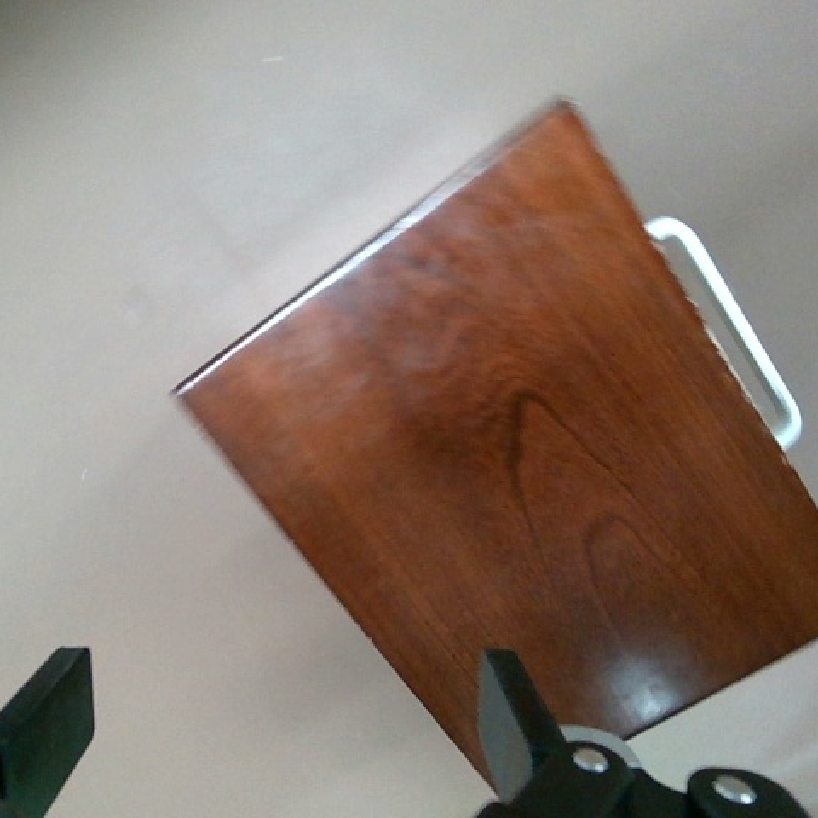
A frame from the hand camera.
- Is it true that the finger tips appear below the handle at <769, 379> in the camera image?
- yes
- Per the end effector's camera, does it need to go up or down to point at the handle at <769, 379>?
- up
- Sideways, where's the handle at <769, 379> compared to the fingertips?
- 281 mm right
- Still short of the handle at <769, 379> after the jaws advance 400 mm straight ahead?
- no
